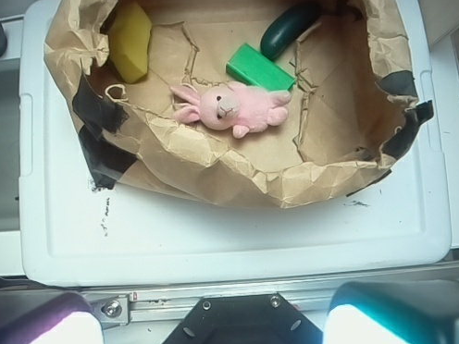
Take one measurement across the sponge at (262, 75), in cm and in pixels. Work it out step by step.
Physical size ≈ 5.8 cm
Opposite edges: (233, 55), (283, 91)
Apparent size = sqrt((283 - 233)^2 + (91 - 55)^2) = 62 px
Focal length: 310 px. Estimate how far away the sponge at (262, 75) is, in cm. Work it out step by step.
Depth = focal length * physical size / apparent size = 310 * 5.8 / 62 = 29.0 cm
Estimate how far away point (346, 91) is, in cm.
27.8
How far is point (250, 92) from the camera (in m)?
0.273
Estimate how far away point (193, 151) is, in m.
0.190
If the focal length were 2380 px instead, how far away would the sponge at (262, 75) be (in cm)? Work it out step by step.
Depth = focal length * physical size / apparent size = 2380 * 5.8 / 62 = 222.6 cm
